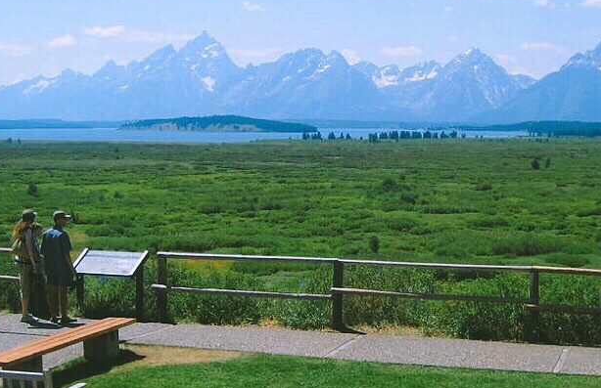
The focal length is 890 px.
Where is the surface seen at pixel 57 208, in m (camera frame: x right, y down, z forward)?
(-12.27, 0.73, 45.40)

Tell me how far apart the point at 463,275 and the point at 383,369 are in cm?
1437

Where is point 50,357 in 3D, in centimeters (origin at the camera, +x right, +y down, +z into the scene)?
(-263, 172, 953)

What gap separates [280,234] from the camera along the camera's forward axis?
34361mm

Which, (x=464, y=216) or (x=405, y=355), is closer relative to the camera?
(x=405, y=355)

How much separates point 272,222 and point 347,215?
3.72 meters

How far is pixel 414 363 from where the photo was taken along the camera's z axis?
30.1ft

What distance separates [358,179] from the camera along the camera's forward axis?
2692 inches

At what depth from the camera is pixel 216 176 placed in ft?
244

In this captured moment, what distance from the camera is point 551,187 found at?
56.9 metres

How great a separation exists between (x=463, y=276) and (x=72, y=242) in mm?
14900

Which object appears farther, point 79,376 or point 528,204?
point 528,204

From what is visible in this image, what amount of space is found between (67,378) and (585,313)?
568 cm

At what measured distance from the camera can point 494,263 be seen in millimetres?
26886

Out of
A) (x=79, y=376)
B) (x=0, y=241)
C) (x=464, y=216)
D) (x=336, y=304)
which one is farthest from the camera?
(x=464, y=216)

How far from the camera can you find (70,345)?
965cm

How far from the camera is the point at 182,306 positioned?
479 inches

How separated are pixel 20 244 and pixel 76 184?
56.2 m

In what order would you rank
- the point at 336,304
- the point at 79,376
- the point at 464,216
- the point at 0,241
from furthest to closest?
the point at 464,216
the point at 0,241
the point at 336,304
the point at 79,376

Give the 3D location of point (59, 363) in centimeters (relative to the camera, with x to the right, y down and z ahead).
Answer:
(-248, 174, 928)

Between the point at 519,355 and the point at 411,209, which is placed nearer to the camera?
the point at 519,355

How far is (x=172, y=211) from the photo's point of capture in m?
44.1

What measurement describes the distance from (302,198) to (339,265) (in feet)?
126
